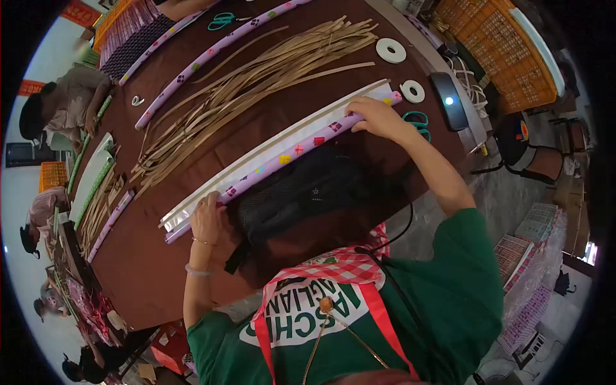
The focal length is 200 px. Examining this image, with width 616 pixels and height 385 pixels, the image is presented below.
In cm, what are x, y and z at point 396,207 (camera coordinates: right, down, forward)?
(22.2, 2.7, 42.4)

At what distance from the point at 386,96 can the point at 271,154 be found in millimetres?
296

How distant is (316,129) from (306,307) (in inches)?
13.39

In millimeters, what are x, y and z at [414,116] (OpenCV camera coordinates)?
(268, -190, 388)

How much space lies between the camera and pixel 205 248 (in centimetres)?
36.7

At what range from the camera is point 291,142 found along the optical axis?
1.378 feet

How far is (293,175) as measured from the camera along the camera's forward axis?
0.407m

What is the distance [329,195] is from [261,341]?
0.302m

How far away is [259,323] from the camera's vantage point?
223mm

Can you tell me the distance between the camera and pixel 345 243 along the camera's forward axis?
439 mm

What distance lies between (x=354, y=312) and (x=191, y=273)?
12.66 inches

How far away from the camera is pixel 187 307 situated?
310 millimetres

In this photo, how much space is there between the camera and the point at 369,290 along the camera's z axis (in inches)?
8.07

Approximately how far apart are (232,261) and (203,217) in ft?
0.438

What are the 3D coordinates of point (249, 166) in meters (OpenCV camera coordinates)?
(-0.120, -0.068, 0.434)

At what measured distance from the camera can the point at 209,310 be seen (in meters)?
0.338

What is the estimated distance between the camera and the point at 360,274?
242mm

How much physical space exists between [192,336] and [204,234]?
0.222 m
